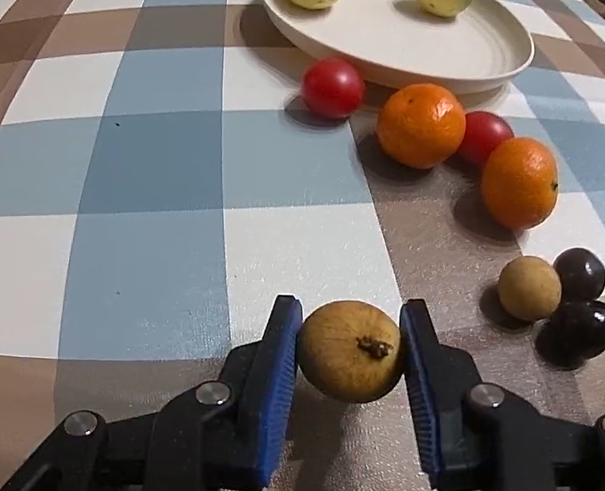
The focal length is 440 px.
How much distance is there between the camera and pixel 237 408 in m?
0.086

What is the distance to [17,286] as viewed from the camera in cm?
15.2

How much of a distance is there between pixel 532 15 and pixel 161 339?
0.439 metres

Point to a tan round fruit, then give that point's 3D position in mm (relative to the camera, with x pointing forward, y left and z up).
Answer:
(352, 353), at (109, -12, -27)

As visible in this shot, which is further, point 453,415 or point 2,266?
point 2,266

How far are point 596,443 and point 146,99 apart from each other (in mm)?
238

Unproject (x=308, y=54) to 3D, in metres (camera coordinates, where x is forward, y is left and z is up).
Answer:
(0.257, -0.002, 0.119)

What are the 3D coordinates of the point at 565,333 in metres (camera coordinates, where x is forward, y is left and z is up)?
(0.151, -0.102, -0.038)

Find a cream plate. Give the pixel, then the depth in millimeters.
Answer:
(435, 49), 275 millimeters

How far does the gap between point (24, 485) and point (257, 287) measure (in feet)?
0.381

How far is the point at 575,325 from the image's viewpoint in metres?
0.146

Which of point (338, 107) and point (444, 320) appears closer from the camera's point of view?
point (444, 320)

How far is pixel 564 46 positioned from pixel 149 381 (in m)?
0.414

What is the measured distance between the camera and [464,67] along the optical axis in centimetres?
26.6

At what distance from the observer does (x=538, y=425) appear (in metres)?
0.070

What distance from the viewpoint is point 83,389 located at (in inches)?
5.32

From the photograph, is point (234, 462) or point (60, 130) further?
point (60, 130)

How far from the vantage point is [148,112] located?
213 mm

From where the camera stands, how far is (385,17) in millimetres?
294
